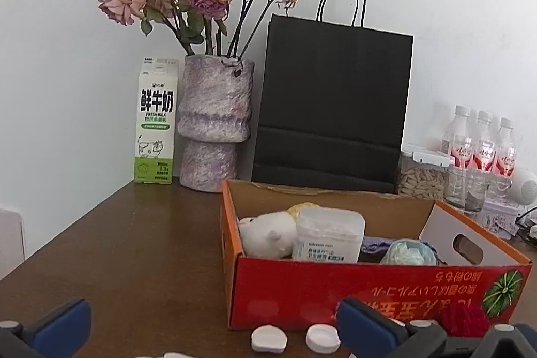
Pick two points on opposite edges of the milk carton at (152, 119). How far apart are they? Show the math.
True size ≈ 7.0 cm
Edge pixels: (137, 119), (174, 121)
Size in the image = √((174 − 137)² + (121 − 119)²) = 37 px
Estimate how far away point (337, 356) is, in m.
0.287
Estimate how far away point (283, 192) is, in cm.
51.1
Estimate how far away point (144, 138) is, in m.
0.698
